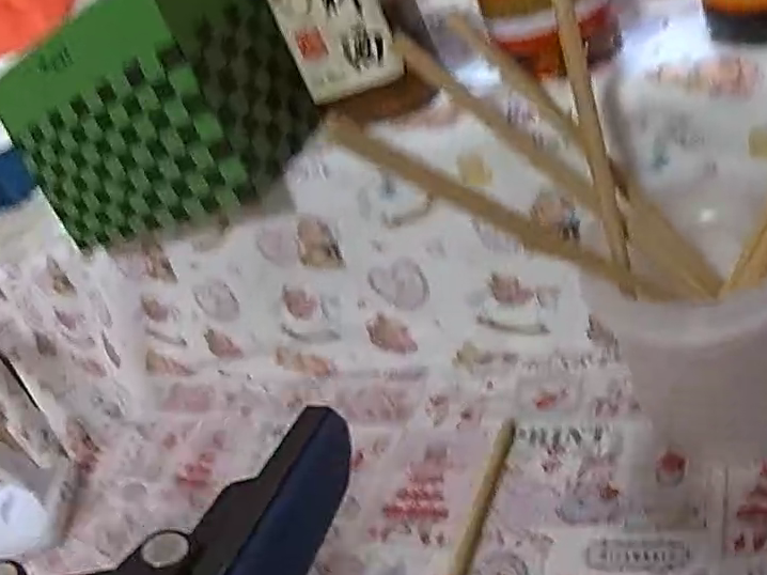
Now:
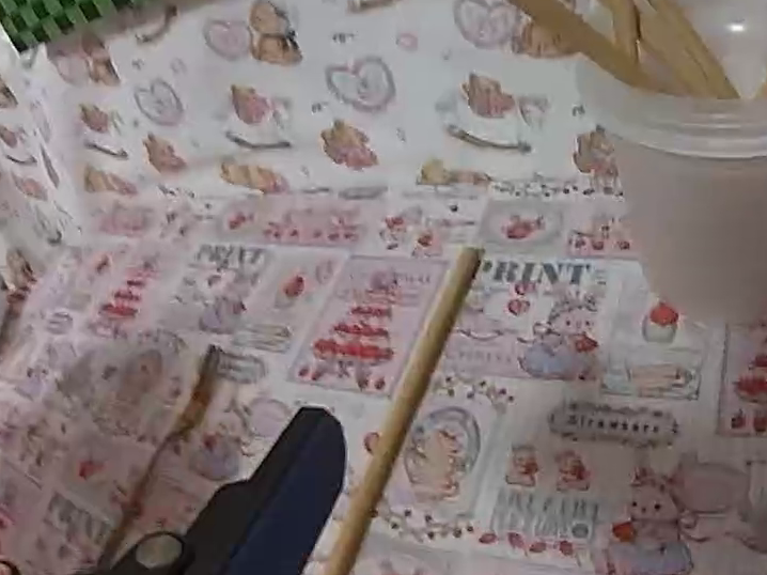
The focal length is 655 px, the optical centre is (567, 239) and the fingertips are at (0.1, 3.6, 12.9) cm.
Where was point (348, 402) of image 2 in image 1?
[414, 554]
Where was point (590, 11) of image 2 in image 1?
[584, 225]
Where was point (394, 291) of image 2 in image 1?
[445, 460]
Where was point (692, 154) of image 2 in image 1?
[681, 337]
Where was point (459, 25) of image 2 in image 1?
[479, 233]
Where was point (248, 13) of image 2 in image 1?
[295, 227]
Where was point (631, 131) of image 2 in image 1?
[629, 325]
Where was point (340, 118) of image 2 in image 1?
[381, 312]
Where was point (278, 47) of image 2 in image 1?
[323, 255]
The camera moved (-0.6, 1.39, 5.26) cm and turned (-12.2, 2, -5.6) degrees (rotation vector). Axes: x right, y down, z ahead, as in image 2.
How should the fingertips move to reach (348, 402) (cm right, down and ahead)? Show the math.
Same point in image 1: (414, 554)
Lens distortion: too large to triangulate
Depth ≈ 24.2 cm
Right of the camera ≈ -8.6 cm
Down from the camera ≈ 6.4 cm
Offset = (right, down, depth) − fingertips = (-8.6, 6.4, 24.2) − (0.1, 3.6, 12.9) = (-8.7, 2.8, 11.3) cm
Between the fingers? no
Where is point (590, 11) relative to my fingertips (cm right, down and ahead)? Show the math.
Same point in image 1: (584, 225)
Lens distortion: too large to triangulate
Depth ≈ 24.8 cm
Right of the camera ≈ 0.9 cm
Down from the camera ≈ -9.0 cm
Offset = (right, down, depth) − fingertips = (0.9, -9.0, 24.8) − (0.1, 3.6, 12.9) = (0.8, -12.6, 11.9) cm
Between the fingers? no
